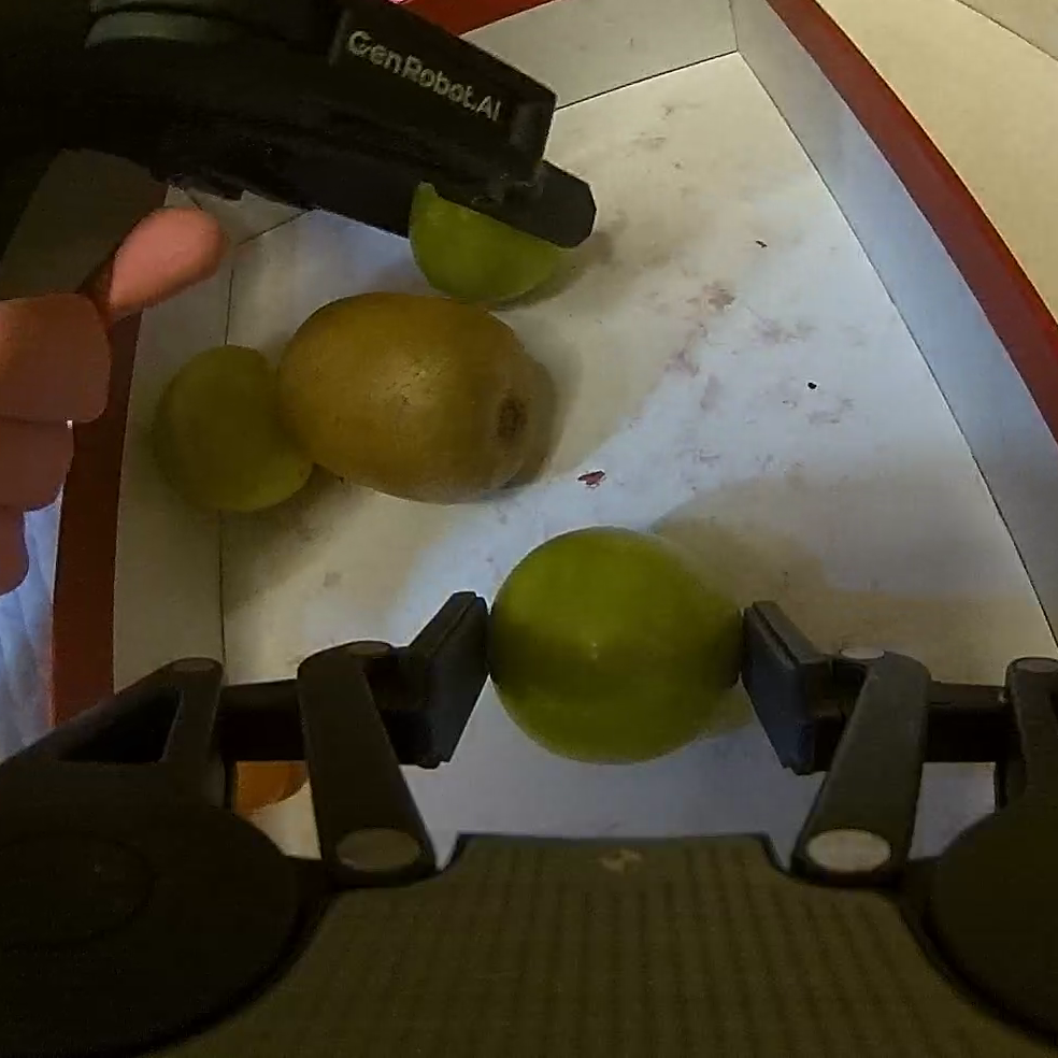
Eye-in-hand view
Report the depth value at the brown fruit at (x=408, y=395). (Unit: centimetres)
18 cm.
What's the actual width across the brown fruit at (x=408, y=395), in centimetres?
5 cm.
